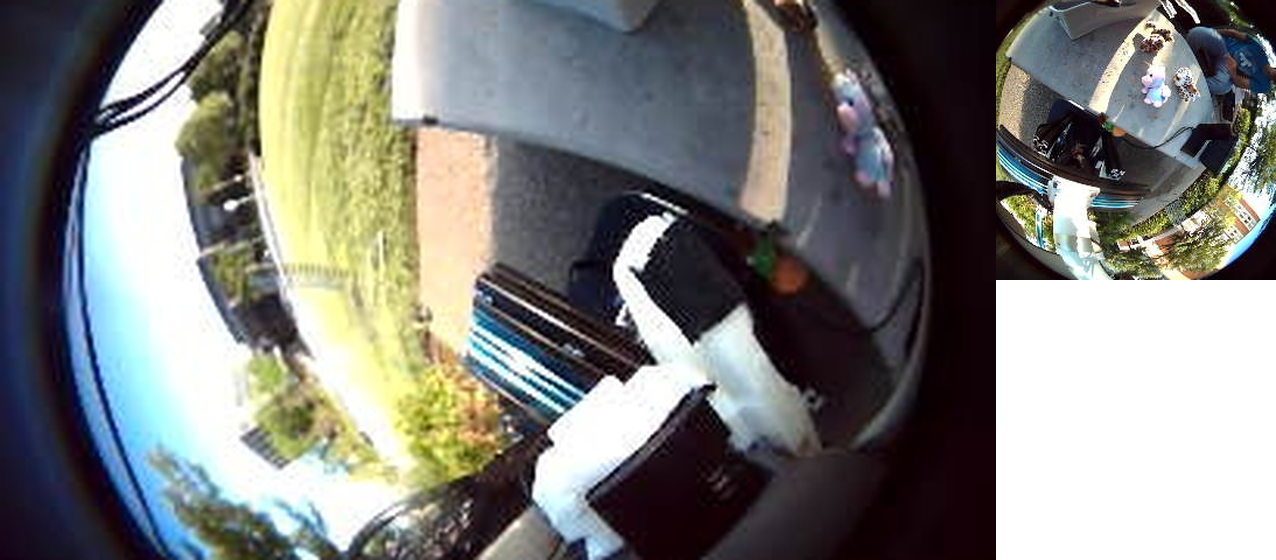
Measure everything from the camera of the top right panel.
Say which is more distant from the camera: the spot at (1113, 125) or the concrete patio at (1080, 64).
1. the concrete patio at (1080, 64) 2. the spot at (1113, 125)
2

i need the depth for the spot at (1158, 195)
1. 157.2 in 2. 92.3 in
2

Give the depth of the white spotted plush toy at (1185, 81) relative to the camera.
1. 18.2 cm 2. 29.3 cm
2

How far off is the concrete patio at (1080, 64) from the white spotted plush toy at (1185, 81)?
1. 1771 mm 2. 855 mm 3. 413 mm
3

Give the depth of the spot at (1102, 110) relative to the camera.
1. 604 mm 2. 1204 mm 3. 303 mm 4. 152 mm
3

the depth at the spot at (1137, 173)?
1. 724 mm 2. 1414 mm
2

